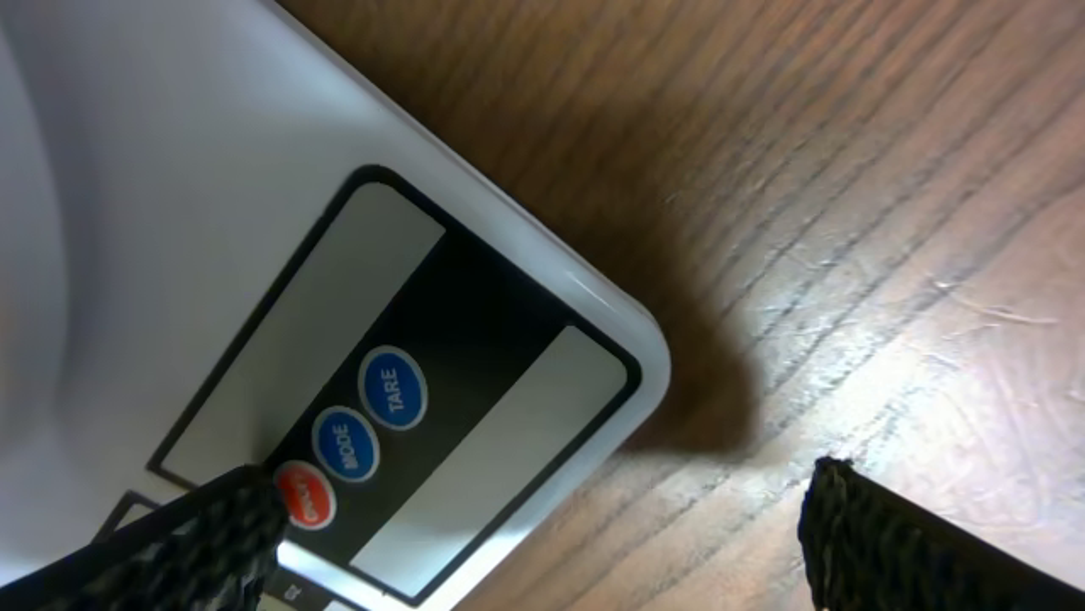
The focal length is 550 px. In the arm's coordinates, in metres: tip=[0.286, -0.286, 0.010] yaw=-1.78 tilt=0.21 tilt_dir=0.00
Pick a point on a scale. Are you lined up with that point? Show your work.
Scale: at (295, 306)
Spot straight below the gripper: (542, 494)
Offset right in the picture ≈ -0.037 m
Offset up in the picture ≈ 0.035 m
Picture right, in the arm's axes = (cos(yaw), sin(yaw)) = (cos(-1.78), sin(-1.78)) = (-0.208, -0.978)
Picture up, in the arm's axes = (-sin(yaw), cos(yaw)) = (0.978, -0.208)
Move = offset right × picture right + offset up × picture up = -0.037 × (-0.208, -0.978) + 0.035 × (0.978, -0.208) = (0.042, 0.029) m
Target = tip + move = (0.286, -0.286) + (0.042, 0.029) = (0.328, -0.257) m
Distance to move = √(0.042² + 0.029²) = 0.051 m
Lined up (within 0.02 m)? 0.051 ≥ 0.02, so no
